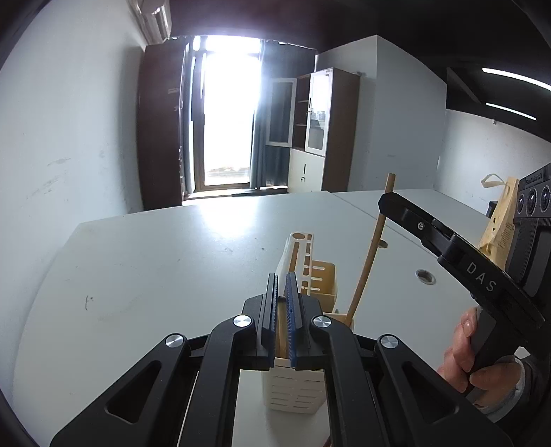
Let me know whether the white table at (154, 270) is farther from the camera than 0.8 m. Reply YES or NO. NO.
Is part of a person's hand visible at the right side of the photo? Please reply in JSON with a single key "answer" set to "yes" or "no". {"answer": "yes"}
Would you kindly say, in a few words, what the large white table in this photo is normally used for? Placing things on
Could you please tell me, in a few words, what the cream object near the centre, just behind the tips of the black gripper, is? A utensil holder
